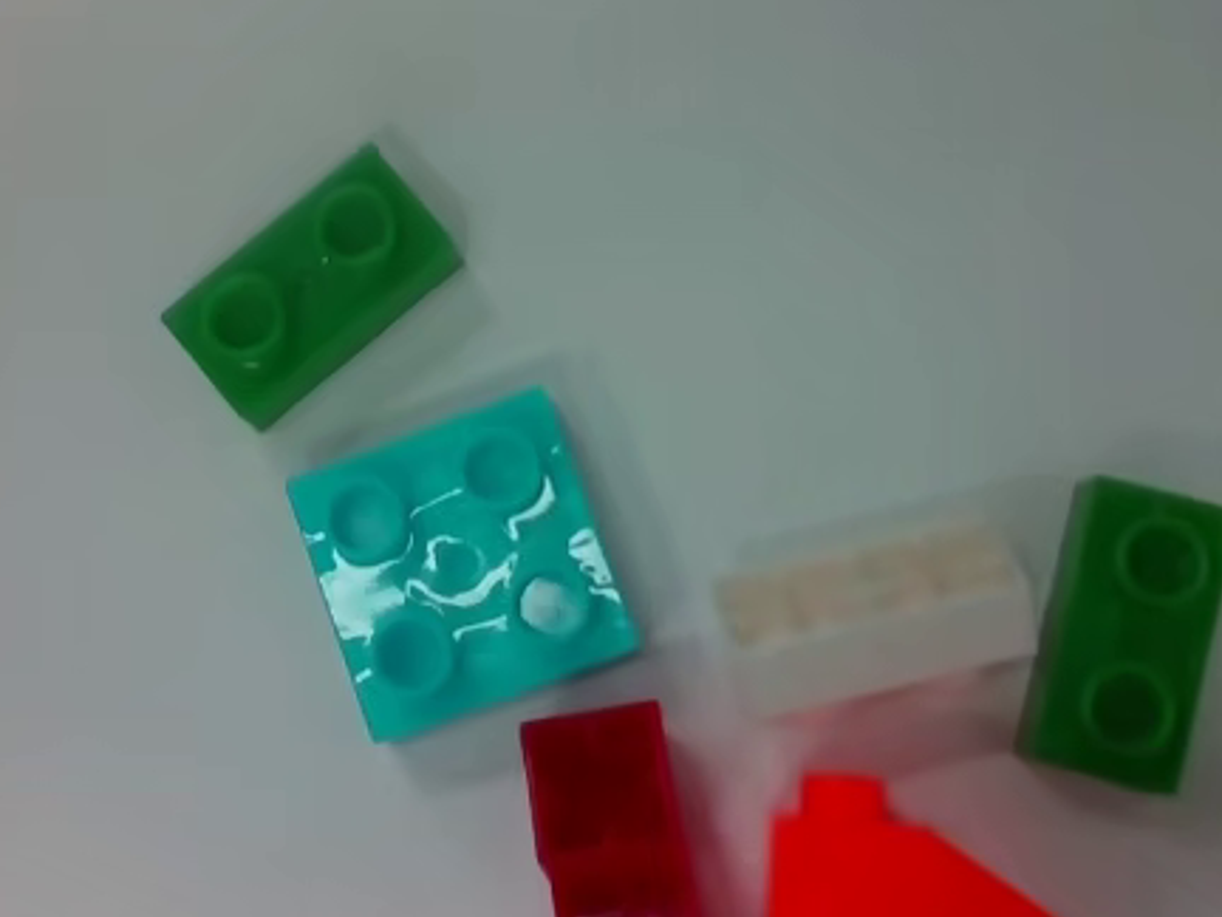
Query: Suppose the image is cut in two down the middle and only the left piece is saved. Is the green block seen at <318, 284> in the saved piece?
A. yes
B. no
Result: A.
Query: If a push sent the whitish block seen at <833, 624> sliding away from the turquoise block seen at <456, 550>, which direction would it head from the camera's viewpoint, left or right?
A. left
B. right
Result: B.
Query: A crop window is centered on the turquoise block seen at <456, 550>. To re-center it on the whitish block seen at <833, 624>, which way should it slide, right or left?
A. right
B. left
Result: A.
